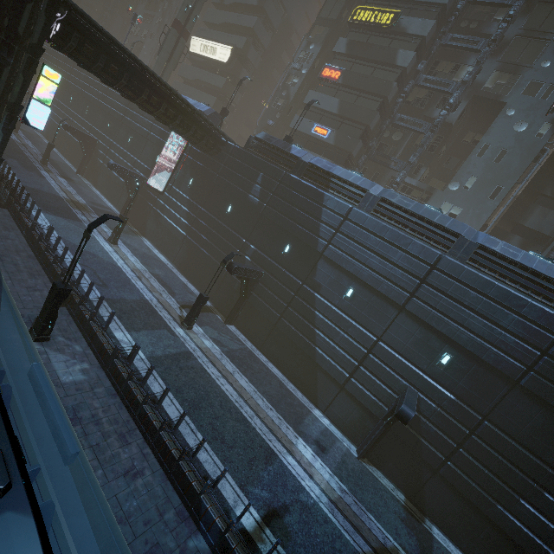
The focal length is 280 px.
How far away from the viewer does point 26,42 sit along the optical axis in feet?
48.0

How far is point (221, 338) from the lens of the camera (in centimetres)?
1869

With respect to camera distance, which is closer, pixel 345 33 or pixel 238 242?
pixel 238 242

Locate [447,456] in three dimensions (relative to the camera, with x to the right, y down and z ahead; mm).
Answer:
(8659, 9144, 14102)

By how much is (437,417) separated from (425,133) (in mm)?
24368

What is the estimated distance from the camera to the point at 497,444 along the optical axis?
13.2 m

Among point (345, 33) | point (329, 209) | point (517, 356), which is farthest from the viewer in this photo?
point (345, 33)

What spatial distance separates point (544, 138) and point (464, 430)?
83.1 feet

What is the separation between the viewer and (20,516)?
2.69 meters

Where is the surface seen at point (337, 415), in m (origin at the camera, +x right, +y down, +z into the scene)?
(3.72, 8.59, 17.12)

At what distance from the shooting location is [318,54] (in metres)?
33.5

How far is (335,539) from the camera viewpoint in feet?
34.0

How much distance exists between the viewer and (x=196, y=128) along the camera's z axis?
21734 mm

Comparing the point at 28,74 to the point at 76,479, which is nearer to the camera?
the point at 76,479

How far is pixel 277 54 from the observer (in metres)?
44.6

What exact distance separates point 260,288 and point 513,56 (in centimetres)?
3124

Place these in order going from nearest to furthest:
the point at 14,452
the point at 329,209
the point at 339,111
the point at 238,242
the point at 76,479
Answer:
the point at 14,452
the point at 76,479
the point at 329,209
the point at 238,242
the point at 339,111

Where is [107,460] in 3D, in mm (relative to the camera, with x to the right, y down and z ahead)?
(-5169, 5619, 8461)

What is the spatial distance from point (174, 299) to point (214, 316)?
3154 mm

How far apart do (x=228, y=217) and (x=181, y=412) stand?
15.6m

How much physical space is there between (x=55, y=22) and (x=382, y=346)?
23.9 metres

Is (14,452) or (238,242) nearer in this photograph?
(14,452)

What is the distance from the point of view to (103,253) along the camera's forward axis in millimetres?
20078
